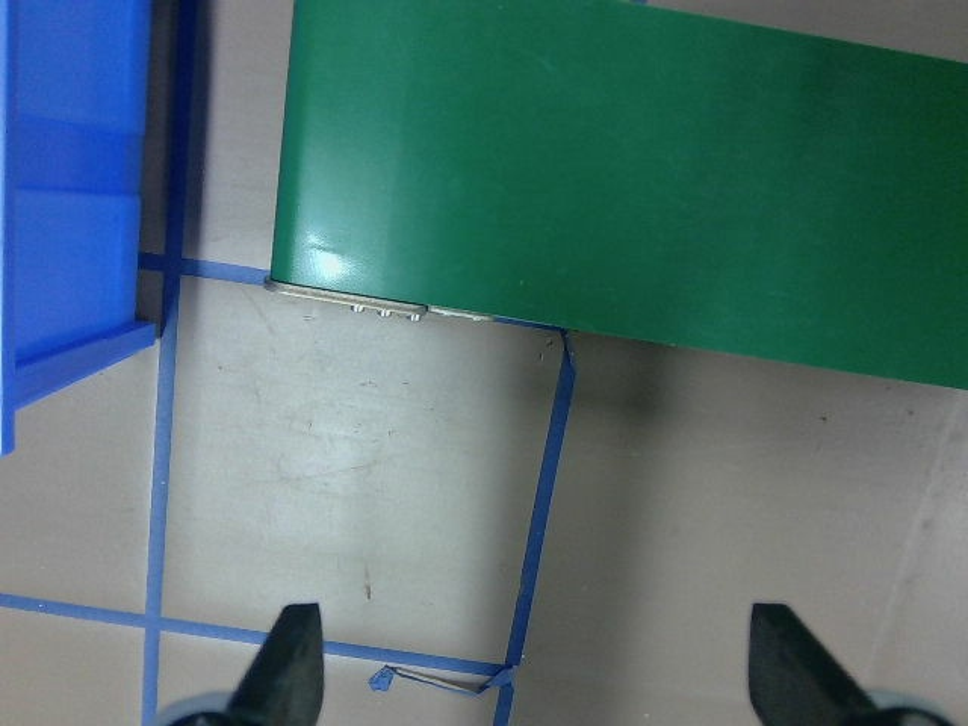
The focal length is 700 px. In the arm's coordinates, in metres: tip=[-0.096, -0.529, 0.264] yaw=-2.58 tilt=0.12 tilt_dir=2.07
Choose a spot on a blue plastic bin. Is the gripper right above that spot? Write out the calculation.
Blue plastic bin: pixel (71, 53)
Where the gripper would land: (511, 362)
Error right in the image ≈ -0.198 m
Error up in the image ≈ 0.161 m
Image right, in the arm's axes = (cos(yaw), sin(yaw)) = (cos(-2.58), sin(-2.58)) = (-0.846, -0.533)
Image up, in the arm's axes = (-sin(yaw), cos(yaw)) = (0.533, -0.846)
Move = error right × image right + error up × image up = -0.198 × (-0.846, -0.533) + 0.161 × (0.533, -0.846) = (0.253, -0.031) m
Target = tip + move = (-0.096, -0.529) + (0.253, -0.031) = (0.157, -0.560) m
Length of the move = √(0.253² + (-0.031)²) = 0.255 m
Lined up (within 0.02 m)? 0.255 ≥ 0.02, so no
